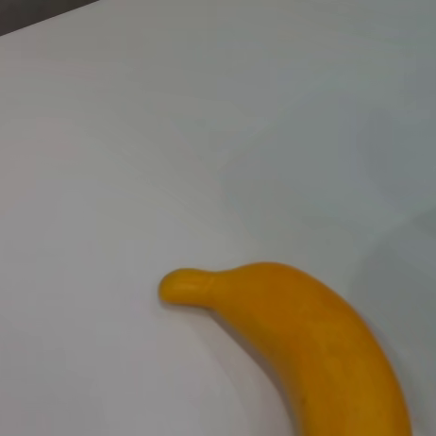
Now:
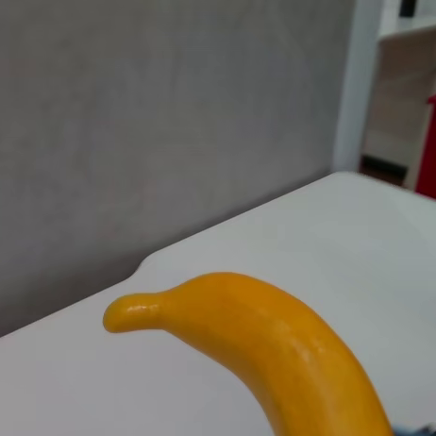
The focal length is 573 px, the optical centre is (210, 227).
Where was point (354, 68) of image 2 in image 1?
out of view
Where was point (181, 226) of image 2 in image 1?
out of view
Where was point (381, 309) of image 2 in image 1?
out of view
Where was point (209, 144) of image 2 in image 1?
out of view
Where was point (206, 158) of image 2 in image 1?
out of view
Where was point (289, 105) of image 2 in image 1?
out of view
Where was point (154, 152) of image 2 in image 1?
out of view
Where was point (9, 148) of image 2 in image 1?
out of view
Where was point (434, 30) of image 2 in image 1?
out of view
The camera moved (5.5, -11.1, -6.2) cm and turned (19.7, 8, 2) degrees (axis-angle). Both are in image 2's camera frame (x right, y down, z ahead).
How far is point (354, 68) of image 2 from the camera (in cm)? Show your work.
In image 1: out of view, so can't triangulate
Depth ≈ 80.7 cm
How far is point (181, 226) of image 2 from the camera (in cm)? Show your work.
In image 1: out of view, so can't triangulate
Depth ≈ 69.9 cm
